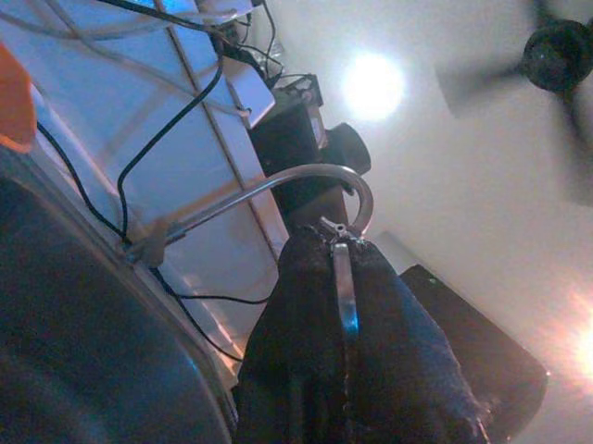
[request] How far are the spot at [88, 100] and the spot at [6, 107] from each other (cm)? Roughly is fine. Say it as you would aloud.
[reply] Eighteen centimetres.
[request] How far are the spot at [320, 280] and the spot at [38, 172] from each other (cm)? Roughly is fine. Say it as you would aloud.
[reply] Forty-two centimetres.
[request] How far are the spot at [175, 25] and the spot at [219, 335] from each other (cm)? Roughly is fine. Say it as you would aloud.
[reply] Fifty-six centimetres.
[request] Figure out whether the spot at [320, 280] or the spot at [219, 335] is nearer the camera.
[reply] The spot at [320, 280].
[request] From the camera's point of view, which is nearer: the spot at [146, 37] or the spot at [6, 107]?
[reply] The spot at [6, 107].
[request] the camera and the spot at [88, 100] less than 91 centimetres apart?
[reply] Yes.
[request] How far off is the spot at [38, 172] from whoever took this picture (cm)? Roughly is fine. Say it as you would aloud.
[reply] Thirty-nine centimetres.
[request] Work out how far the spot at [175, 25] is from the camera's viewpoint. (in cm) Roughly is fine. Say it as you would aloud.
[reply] Forty-one centimetres.
